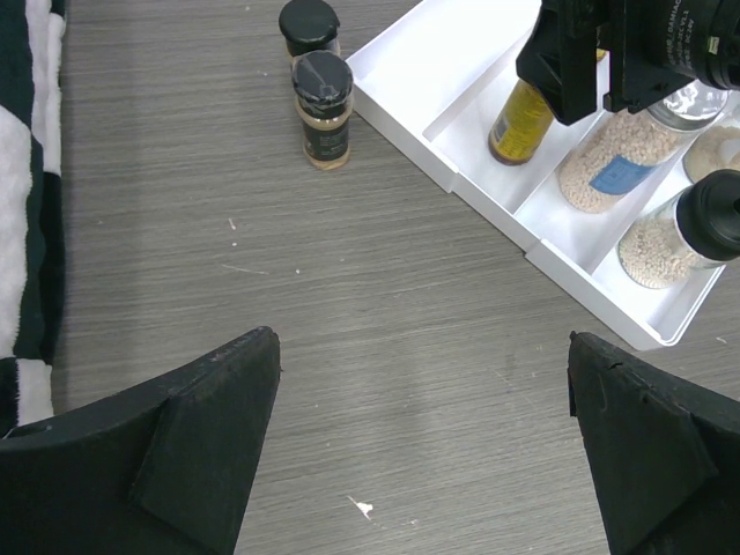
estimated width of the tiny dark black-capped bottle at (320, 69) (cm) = 4
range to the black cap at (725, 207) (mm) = 340
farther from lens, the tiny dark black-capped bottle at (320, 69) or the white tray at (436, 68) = white tray
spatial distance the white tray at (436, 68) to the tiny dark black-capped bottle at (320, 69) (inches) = 7
